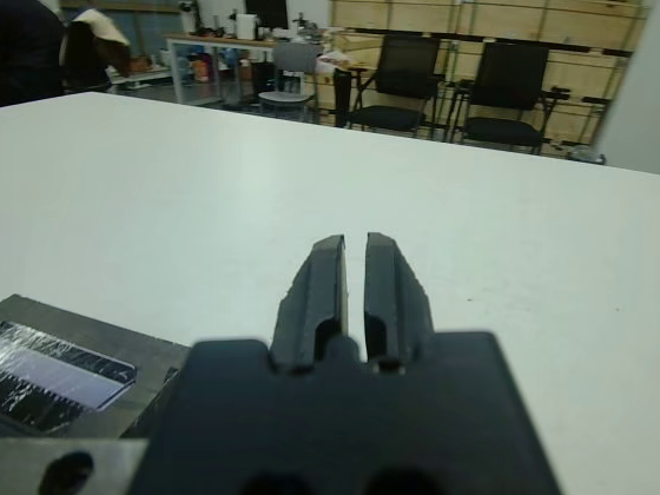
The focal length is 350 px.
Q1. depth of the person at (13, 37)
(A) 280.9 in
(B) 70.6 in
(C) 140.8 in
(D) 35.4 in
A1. B

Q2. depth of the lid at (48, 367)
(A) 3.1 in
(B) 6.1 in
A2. B

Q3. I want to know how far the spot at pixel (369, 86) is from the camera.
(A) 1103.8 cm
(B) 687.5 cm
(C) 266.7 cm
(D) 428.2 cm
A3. C

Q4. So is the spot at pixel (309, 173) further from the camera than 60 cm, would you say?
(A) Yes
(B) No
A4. B

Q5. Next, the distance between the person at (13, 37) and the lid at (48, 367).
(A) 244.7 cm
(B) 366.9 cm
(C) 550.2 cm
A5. A

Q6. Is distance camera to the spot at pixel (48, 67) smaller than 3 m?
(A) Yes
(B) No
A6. A

